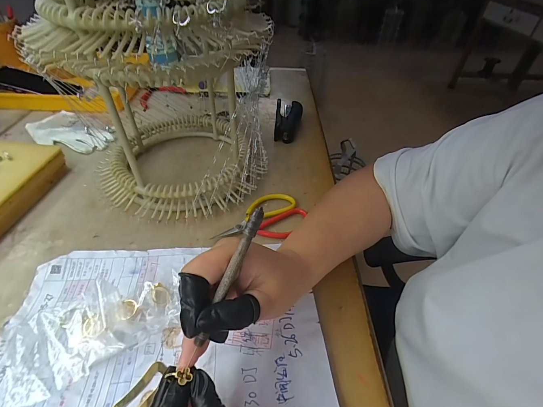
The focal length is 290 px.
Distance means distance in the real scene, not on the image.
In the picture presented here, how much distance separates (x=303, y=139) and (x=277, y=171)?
0.116 meters

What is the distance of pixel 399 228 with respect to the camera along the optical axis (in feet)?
1.143

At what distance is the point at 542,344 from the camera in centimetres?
18.4

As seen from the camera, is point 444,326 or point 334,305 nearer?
point 444,326

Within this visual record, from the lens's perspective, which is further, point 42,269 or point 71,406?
point 42,269

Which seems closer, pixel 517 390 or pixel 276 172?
pixel 517 390

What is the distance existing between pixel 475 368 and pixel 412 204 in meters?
0.160

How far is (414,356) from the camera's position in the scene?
264 mm

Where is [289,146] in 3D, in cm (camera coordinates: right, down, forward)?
(3.2, -10.4, 51.9)

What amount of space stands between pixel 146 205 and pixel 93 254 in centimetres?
9.2

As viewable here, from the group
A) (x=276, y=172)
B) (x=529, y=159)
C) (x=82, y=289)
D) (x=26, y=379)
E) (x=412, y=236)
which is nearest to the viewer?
(x=529, y=159)

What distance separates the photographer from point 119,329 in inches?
10.25

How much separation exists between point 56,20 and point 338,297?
370 millimetres

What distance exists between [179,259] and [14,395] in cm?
16.9

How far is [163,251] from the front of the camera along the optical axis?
338 mm

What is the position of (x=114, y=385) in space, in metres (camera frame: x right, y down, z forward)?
(-0.132, 0.154, 0.242)

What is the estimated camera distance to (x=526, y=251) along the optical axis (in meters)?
0.198

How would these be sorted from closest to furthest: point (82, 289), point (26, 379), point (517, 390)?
point (517, 390) < point (26, 379) < point (82, 289)

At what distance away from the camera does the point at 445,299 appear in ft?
0.809

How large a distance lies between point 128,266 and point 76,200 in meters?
0.152

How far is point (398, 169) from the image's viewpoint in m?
0.332

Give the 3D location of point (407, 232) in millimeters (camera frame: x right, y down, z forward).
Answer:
(161, 34, 340)

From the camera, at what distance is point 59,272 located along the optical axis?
313 millimetres
